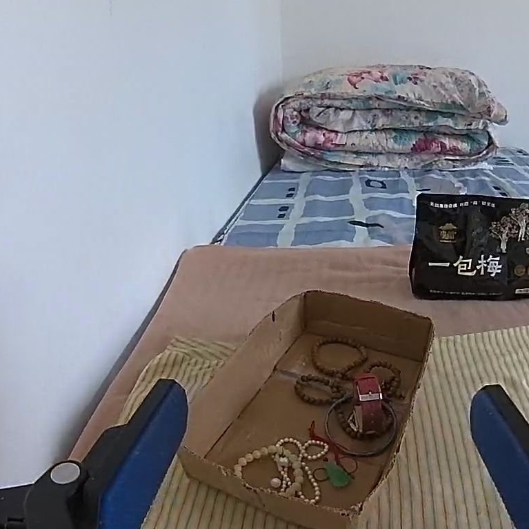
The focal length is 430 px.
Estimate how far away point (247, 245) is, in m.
0.830
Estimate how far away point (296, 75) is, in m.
1.628
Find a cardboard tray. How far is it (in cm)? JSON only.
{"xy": [254, 502], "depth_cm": 30.1}
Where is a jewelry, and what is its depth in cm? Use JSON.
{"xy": [344, 412], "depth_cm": 41.4}
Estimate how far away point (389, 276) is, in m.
0.675
